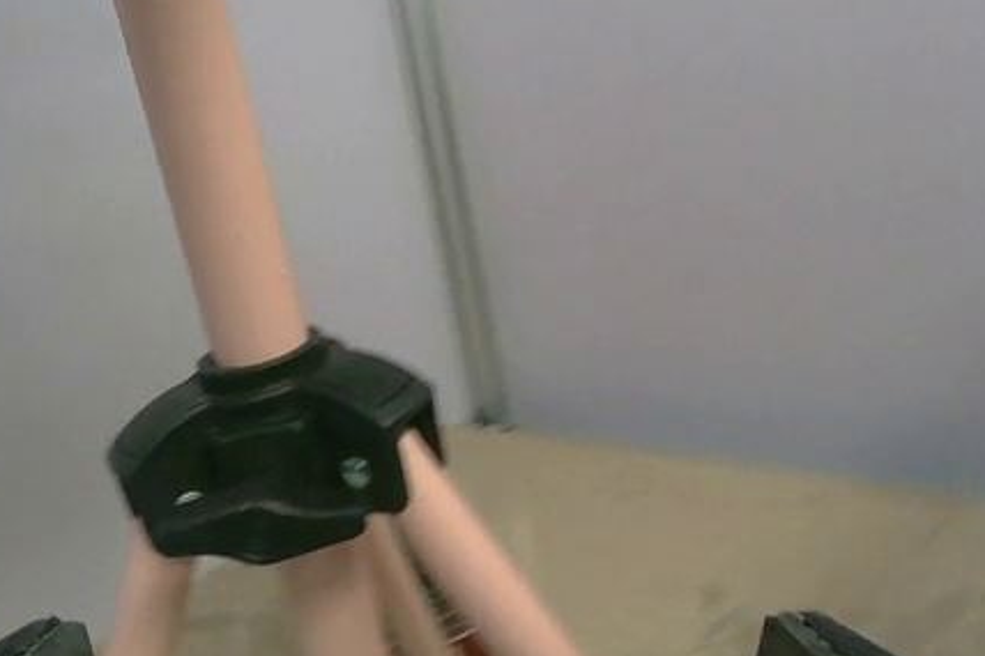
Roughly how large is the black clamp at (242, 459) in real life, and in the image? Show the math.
Actual size ≈ 5.7 cm
Edge pixels: (123, 490), (433, 411)
Apparent size = sqrt((433 - 123)^2 + (490 - 411)^2) = 320 px
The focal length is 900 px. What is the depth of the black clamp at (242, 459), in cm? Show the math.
Depth = focal length * actual size / apparent size = 900 * 5.7 / 320 = 16.0 cm
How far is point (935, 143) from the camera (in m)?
0.587
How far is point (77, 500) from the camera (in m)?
0.614
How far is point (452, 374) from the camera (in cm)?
90.3
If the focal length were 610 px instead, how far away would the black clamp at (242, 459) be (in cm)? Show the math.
Depth = focal length * actual size / apparent size = 610 * 5.7 / 320 = 10.9 cm
